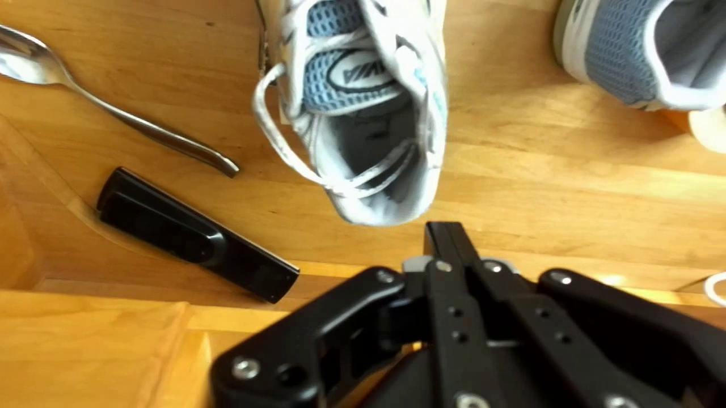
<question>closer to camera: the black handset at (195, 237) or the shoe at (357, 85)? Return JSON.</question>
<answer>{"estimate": "shoe"}</answer>
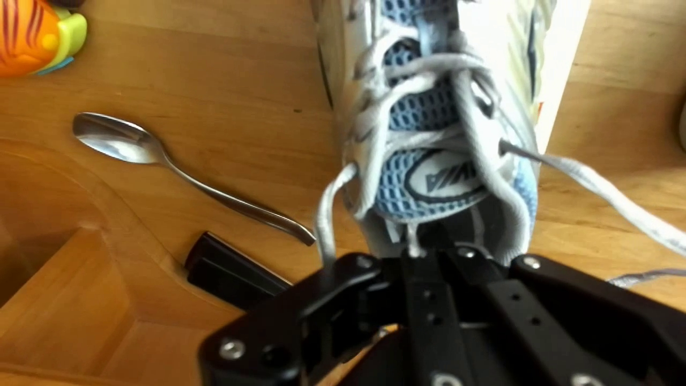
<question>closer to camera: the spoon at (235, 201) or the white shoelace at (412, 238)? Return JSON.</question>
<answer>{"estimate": "white shoelace"}</answer>
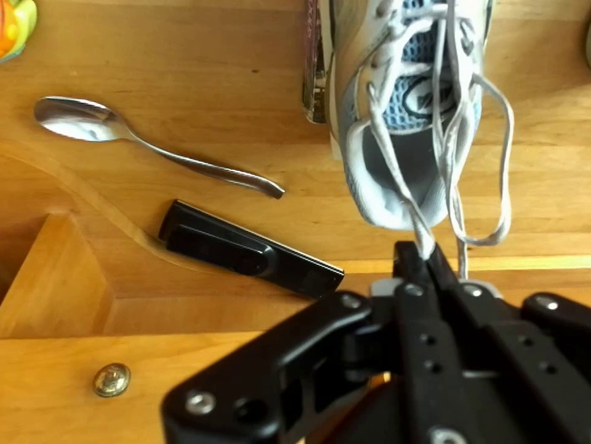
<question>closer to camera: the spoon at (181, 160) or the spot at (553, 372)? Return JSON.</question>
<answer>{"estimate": "spot at (553, 372)"}</answer>
